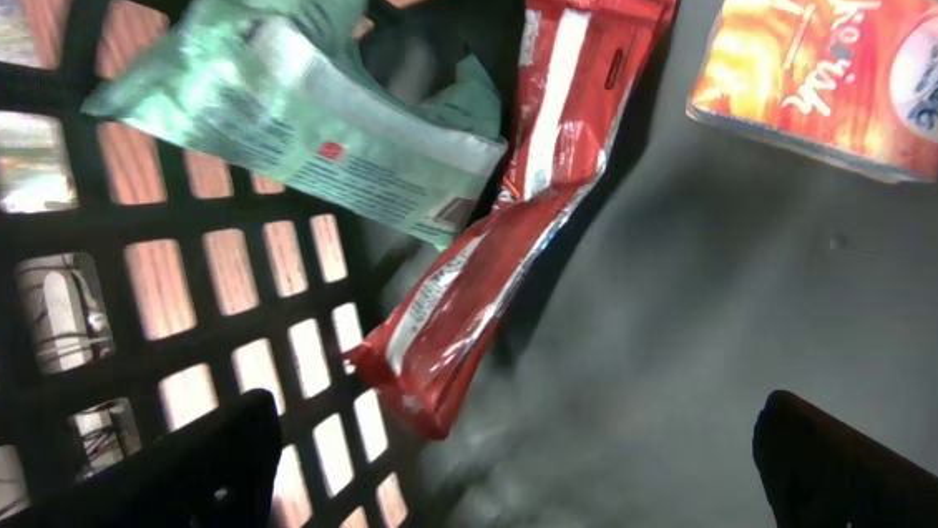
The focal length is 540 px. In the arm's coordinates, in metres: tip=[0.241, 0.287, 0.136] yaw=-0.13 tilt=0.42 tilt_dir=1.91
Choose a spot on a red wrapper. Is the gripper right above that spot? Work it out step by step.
Red wrapper: at (512, 213)
Going straight down, the gripper lands at: (573, 292)
Offset right in the image: about -0.019 m
Offset up in the image: about 0.032 m
Image right, in the arm's axes = (cos(yaw), sin(yaw)) = (cos(-0.13), sin(-0.13)) = (0.992, -0.130)
Image up, in the arm's axes = (-sin(yaw), cos(yaw)) = (0.130, 0.992)
Move = offset right * image right + offset up * image up = -0.019 * (0.992, -0.130) + 0.032 * (0.130, 0.992) = (-0.015, 0.034) m
New position = tip + move = (0.241, 0.287) + (-0.015, 0.034) = (0.226, 0.321) m
Distance to move = sqrt((-0.015)^2 + 0.034^2) = 0.037 m
Lined up (within 0.02 m)? 0.037 >= 0.02, so no
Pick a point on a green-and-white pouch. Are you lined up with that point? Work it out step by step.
Green-and-white pouch: at (312, 97)
Going straight down, the gripper lands at: (573, 292)
Offset right in the image: about -0.057 m
Offset up in the image: about 0.062 m
Image right, in the arm's axes = (cos(yaw), sin(yaw)) = (cos(-0.13), sin(-0.13)) = (0.992, -0.130)
Image up, in the arm's axes = (-sin(yaw), cos(yaw)) = (0.130, 0.992)
Move = offset right * image right + offset up * image up = -0.057 * (0.992, -0.130) + 0.062 * (0.130, 0.992) = (-0.048, 0.069) m
New position = tip + move = (0.241, 0.287) + (-0.048, 0.069) = (0.193, 0.356) m
Distance to move = sqrt((-0.048)^2 + 0.069^2) = 0.084 m
Lined up (within 0.02 m)? 0.084 >= 0.02, so no
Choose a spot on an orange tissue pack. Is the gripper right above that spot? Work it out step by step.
Orange tissue pack: at (850, 63)
Going straight down, the gripper lands at: (573, 292)
Offset right in the image: about 0.082 m
Offset up in the image: about 0.078 m
Image right, in the arm's axes = (cos(yaw), sin(yaw)) = (cos(-0.13), sin(-0.13)) = (0.992, -0.130)
Image up, in the arm's axes = (-sin(yaw), cos(yaw)) = (0.130, 0.992)
Move = offset right * image right + offset up * image up = 0.082 * (0.992, -0.130) + 0.078 * (0.130, 0.992) = (0.091, 0.067) m
New position = tip + move = (0.241, 0.287) + (0.091, 0.067) = (0.332, 0.354) m
Distance to move = sqrt(0.091^2 + 0.067^2) = 0.113 m
Lined up (within 0.02 m)? 0.113 >= 0.02, so no
